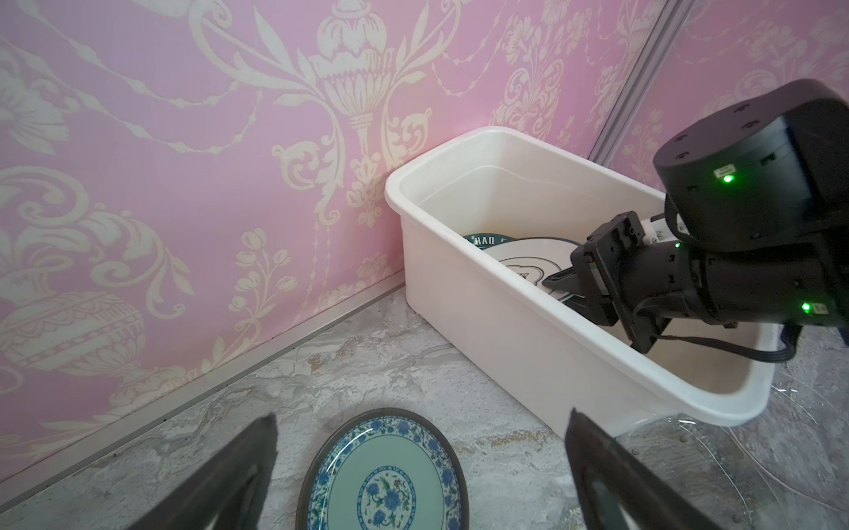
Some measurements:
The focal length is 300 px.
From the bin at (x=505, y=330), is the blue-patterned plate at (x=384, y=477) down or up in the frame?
down

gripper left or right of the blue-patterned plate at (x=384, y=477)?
right

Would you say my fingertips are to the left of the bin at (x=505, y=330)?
yes

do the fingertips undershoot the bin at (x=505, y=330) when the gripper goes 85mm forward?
yes

